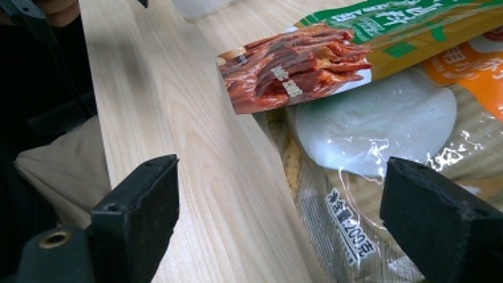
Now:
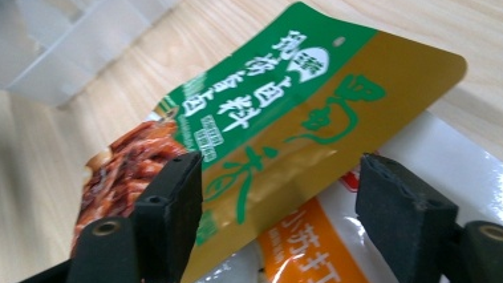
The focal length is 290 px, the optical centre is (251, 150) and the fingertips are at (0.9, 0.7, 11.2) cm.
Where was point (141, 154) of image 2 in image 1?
[299, 37]
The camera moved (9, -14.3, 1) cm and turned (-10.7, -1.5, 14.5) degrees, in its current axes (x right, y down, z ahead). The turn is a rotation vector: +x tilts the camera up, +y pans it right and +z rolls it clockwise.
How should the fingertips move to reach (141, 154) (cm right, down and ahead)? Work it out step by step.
Same point in image 1: (299, 37)
Lens distortion: small
Corrected for the turn = (299, 37) rotated by (10.7, 1.5, -14.5) degrees = (272, -42)
Shift in y = -42 − 154 = -196 px
Pixels from centre = -42 − 150 = -192 px
Depth = (focal length × move down − pixels from centre × move ahead) ÷ shift = (290 × (-14.3) − (-192) × 1) ÷ (-196) = (-4147 − (-192)) ÷ (-196) = -3955 ÷ (-196) = 20.2 cm
Right of the camera = (x − centre x) × depth ÷ focal length = (141 − 251) × 20.2 ÷ 290 = -7.7 cm
Down from the camera = (y − centre y) × depth ÷ focal length = (154 − 150) × 20.2 ÷ 290 = 0.3 cm
Offset = (right, down, depth) − fingertips = (-7.7, 0.3, 20.2) − (0.9, 0.7, 11.2) = (-8.6, -0.4, 9.0) cm
Would the fingertips close on that exact spot? no
